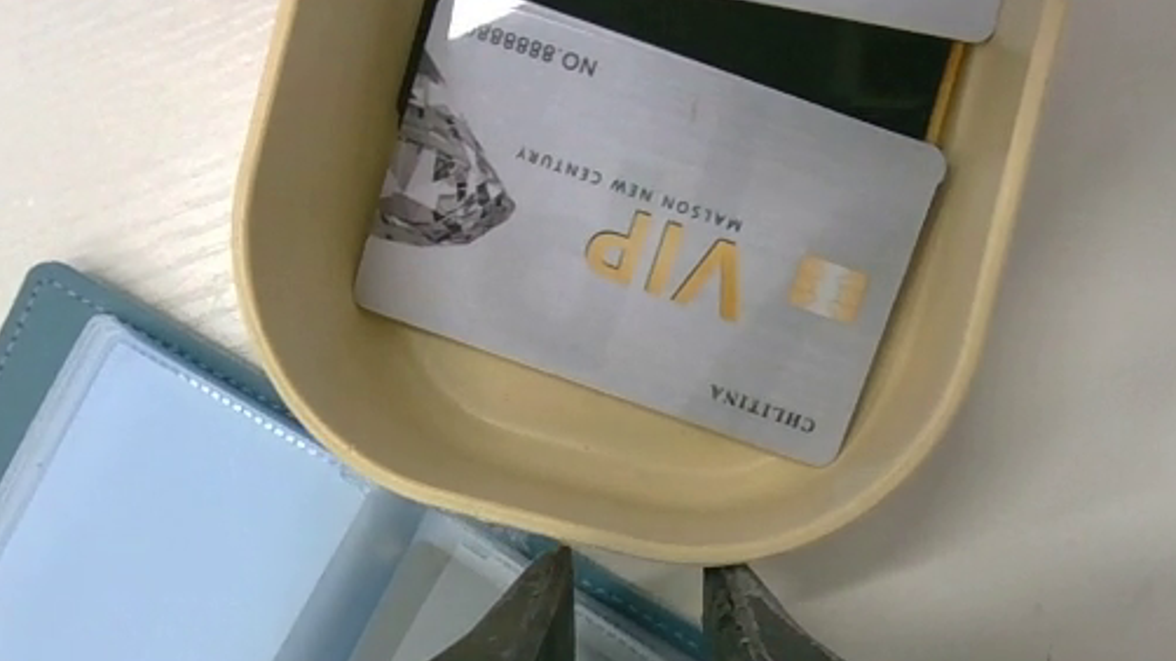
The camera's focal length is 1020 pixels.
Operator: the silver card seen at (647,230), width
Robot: 5.5cm wide.
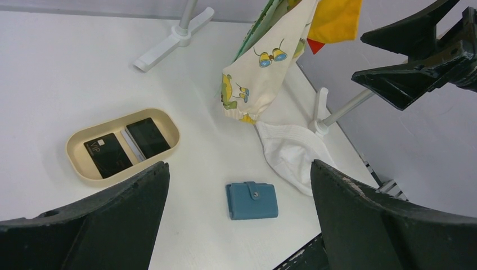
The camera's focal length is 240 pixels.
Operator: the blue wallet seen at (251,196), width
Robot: 7.5cm wide.
